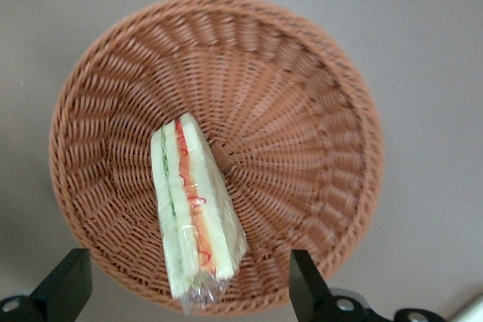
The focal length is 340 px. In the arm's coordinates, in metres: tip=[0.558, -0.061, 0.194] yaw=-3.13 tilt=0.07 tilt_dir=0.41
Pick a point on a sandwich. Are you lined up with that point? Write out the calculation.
Sandwich: pixel (193, 210)
Spot straight below the gripper: (210, 184)
Offset right in the picture ≈ -0.012 m
Offset up in the picture ≈ -0.017 m
Picture right, in the arm's axes = (cos(yaw), sin(yaw)) = (cos(-3.13), sin(-3.13)) = (-1.000, -0.012)
Picture up, in the arm's axes = (-sin(yaw), cos(yaw)) = (0.012, -1.000)
Move = offset right · picture right + offset up · picture up = -0.012 · (-1.000, -0.012) + (-0.017) · (0.012, -1.000) = (0.012, 0.017) m
Goal = tip + move = (0.558, -0.061) + (0.012, 0.017) = (0.570, -0.044) m
Length of the move = √(0.012² + 0.017²) = 0.021 m
Lined up (within 0.02 m)? 0.021 ≥ 0.02, so no
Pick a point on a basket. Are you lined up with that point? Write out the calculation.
Basket: pixel (303, 89)
Spot straight below the gripper: (210, 184)
Offset right in the picture ≈ 0.083 m
Offset up in the picture ≈ 0.073 m
Picture right, in the arm's axes = (cos(yaw), sin(yaw)) = (cos(-3.13), sin(-3.13)) = (-1.000, -0.012)
Picture up, in the arm's axes = (-sin(yaw), cos(yaw)) = (0.012, -1.000)
Move = offset right · picture right + offset up · picture up = 0.083 · (-1.000, -0.012) + 0.073 · (0.012, -1.000) = (-0.082, -0.074) m
Goal = tip + move = (0.558, -0.061) + (-0.082, -0.074) = (0.476, -0.135) m
Length of the move = √((-0.082)² + (-0.074)²) = 0.110 m
Lined up (within 0.02 m)? 0.110 ≥ 0.02, so no
